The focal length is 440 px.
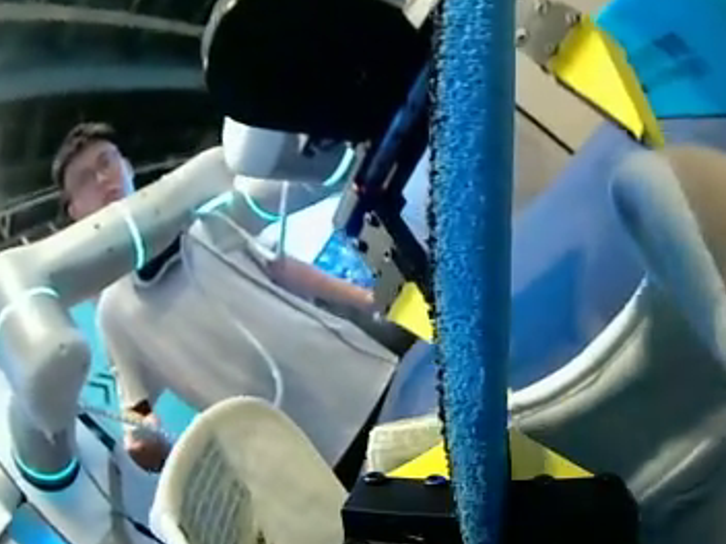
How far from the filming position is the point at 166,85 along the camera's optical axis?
15.224 feet

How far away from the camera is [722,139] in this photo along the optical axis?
23.9cm

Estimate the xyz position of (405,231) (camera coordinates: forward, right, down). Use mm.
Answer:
(185, 18, -17)

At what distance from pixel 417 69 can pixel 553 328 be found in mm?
264

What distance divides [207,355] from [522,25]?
0.865 metres

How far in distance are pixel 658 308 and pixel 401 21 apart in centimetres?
14.3

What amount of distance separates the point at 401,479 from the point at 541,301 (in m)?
0.364

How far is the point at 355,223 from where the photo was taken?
19.3 cm

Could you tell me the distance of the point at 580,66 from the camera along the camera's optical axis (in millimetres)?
96

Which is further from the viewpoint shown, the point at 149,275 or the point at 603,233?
the point at 149,275

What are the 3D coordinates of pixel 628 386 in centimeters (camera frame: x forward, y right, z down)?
(9.1, 6.5, 3.0)

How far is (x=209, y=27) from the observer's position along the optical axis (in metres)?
0.142

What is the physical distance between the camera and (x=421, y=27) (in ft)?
0.513

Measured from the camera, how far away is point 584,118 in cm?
160.3

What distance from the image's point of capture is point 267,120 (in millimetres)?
171

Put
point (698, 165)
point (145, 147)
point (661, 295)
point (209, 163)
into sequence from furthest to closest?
1. point (145, 147)
2. point (209, 163)
3. point (661, 295)
4. point (698, 165)

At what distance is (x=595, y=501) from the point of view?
6.8 cm

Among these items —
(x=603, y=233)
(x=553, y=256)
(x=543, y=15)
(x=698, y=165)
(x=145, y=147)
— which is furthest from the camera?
(x=145, y=147)

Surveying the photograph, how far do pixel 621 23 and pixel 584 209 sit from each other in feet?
0.775

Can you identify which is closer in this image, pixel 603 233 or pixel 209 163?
pixel 603 233

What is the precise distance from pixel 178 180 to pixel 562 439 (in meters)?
0.663

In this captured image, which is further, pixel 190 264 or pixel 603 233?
pixel 190 264

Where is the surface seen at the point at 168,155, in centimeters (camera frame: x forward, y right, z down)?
(535.5, -273.6, -150.8)
